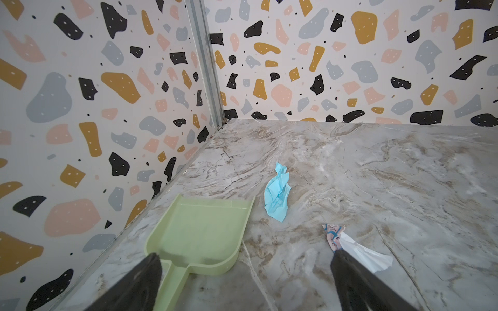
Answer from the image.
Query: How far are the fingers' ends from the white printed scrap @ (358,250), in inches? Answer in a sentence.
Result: Measured at the fingertips, my distance to the white printed scrap @ (358,250) is 6.3 inches.
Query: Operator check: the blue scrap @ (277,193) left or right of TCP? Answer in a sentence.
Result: In the photo, the blue scrap @ (277,193) is found to the right of the gripper.
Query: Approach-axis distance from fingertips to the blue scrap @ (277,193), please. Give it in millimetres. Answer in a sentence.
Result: Counting only the direction the gripper points, the blue scrap @ (277,193) is ahead of the jaw tips by 151 millimetres.
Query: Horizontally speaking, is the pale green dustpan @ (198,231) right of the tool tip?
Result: No
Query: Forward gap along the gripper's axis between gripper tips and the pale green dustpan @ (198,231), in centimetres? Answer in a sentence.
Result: The pale green dustpan @ (198,231) lies ahead of the gripper tips, along the gripper axis, by 11.9 centimetres.
